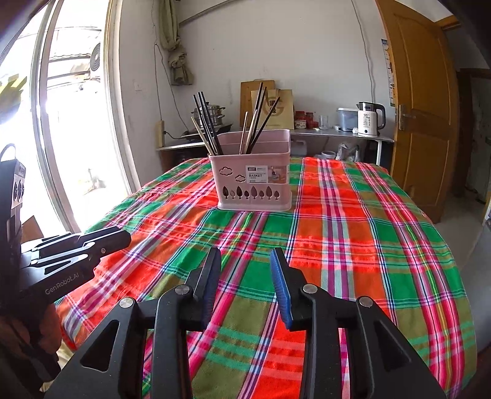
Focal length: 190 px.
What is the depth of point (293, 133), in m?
1.143
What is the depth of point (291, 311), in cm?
6.8
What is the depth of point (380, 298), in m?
0.156
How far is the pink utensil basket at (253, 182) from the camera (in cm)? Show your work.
Real span ~ 14.0 cm
Edge pixels: (213, 172), (289, 170)
Span in the image = sqrt((289 - 213)**2 + (172 - 170)**2) = 76 px
Distance = focal length * real span / span in the image = 190 * 14.0 / 76 = 35.0 cm
